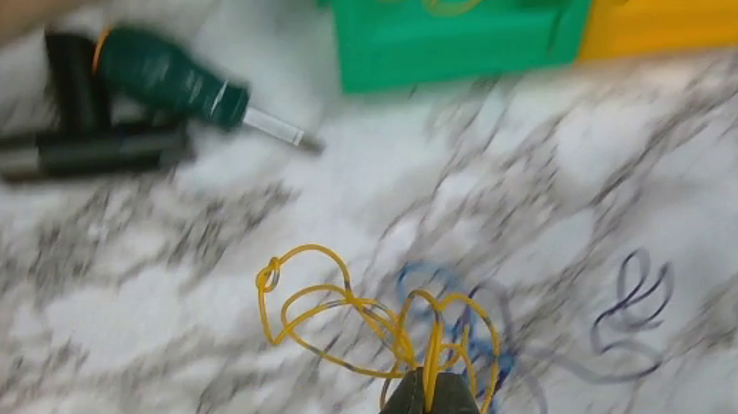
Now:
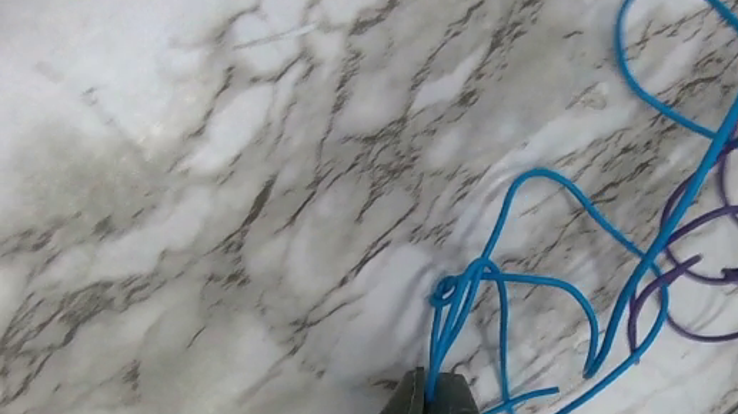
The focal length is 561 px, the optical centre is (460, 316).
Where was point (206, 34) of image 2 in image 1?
[325, 278]
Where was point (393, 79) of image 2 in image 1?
[397, 301]
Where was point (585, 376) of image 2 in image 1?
out of view
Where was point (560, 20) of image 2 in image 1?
[473, 284]
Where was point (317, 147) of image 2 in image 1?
[360, 326]
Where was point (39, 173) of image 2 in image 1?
[245, 323]
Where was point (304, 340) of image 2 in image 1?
out of view
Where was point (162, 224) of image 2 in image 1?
[287, 351]
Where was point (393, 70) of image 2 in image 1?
[398, 298]
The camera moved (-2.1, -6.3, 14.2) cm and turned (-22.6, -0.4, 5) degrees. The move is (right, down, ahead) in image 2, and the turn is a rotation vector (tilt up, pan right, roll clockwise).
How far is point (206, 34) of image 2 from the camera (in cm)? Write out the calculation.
Match in image 1: (325, 278)
Lens distortion: small
Corrected for the turn = (325, 278) rotated by (22.6, 0.4, -5) degrees = (301, 51)
Parallax in x = 301 - 206 = 95 px
Pixels from centre = 301 - 460 = -159 px
Depth = (focal length * move right - pixels from centre * move ahead) / parallax = (561 * (-2.1) - (-159) * 14.2) / 95 = (-1178.1 - (-2257.8)) / 95 = 1079.7 / 95 = 11.4 cm
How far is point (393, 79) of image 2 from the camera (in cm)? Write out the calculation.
Match in image 1: (397, 301)
Lens distortion: small
Corrected for the turn = (397, 301) rotated by (22.6, 0.4, -5) degrees = (384, 71)
Parallax in x = 384 - 393 = -9 px, too small to triangulate
Depth: about 12.5 cm
